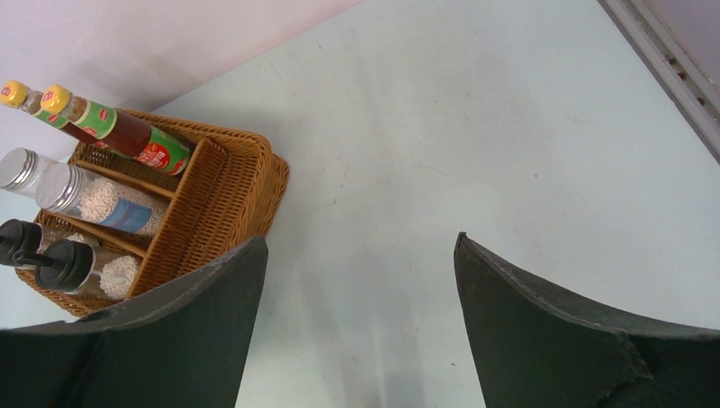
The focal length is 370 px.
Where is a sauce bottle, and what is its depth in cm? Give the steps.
Location: (138, 140)
Edge pixels: (107, 144), (123, 113)
Size in pixels = sqrt((123 - 107)**2 + (144 - 113)**2) = 35 px
Real size ~ 4.4 cm
Distance = focal length * real size / size in pixels = 370 * 4.4 / 35 = 46.5 cm
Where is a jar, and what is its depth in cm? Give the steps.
Location: (81, 195)
Edge pixels: (94, 223), (109, 179)
Size in pixels = sqrt((109 - 94)**2 + (223 - 179)**2) = 46 px
Real size ~ 5.8 cm
Distance = focal length * real size / size in pixels = 370 * 5.8 / 46 = 46.7 cm
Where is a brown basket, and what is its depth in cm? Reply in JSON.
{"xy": [226, 195], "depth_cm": 52.0}
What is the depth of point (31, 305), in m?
0.61
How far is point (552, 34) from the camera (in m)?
0.43
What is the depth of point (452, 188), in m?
0.41
